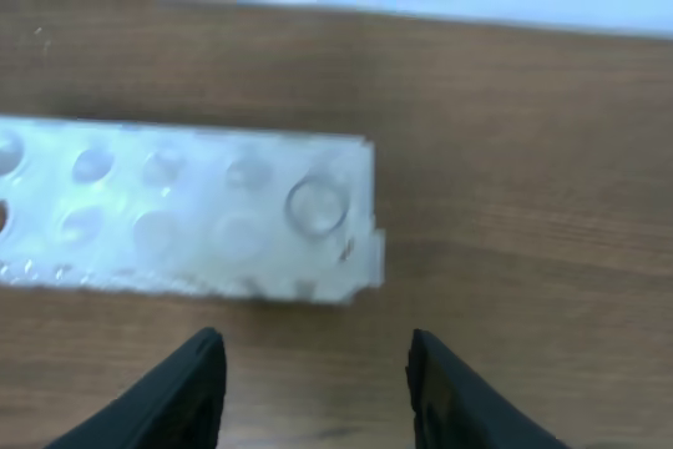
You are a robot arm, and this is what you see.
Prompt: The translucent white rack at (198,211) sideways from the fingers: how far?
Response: 4.6 centimetres left.

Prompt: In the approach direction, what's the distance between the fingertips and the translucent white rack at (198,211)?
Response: ~5.7 centimetres.

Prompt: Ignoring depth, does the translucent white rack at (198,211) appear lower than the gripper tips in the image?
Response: No.

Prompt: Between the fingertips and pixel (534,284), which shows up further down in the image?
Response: The fingertips.

